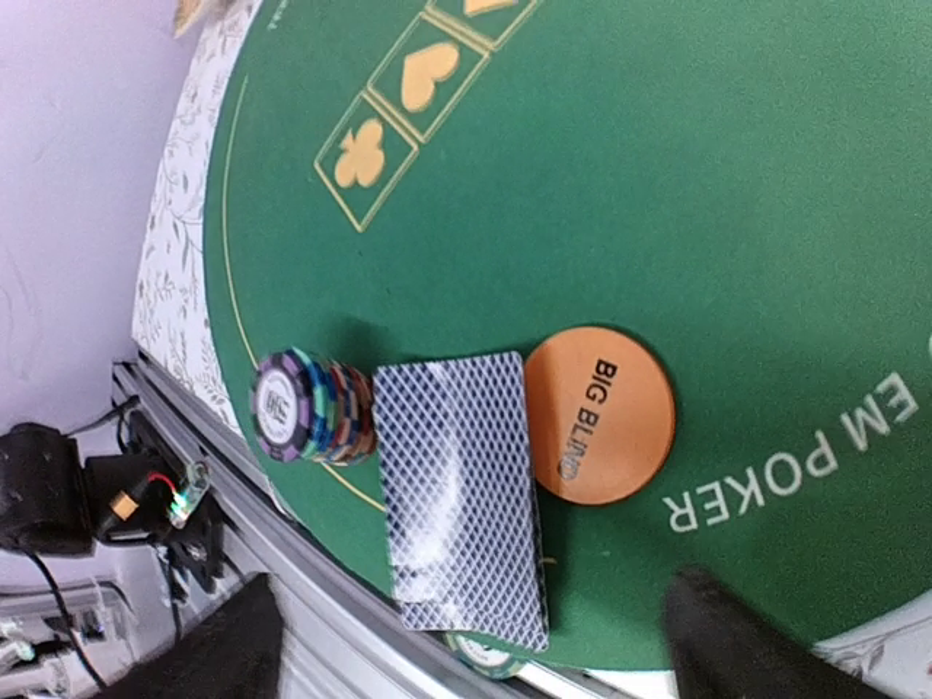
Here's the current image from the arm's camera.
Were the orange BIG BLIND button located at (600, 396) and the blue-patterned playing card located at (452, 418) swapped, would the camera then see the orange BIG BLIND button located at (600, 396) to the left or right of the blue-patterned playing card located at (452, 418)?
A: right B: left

B

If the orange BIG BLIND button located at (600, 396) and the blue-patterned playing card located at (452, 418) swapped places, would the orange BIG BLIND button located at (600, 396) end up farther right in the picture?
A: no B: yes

A

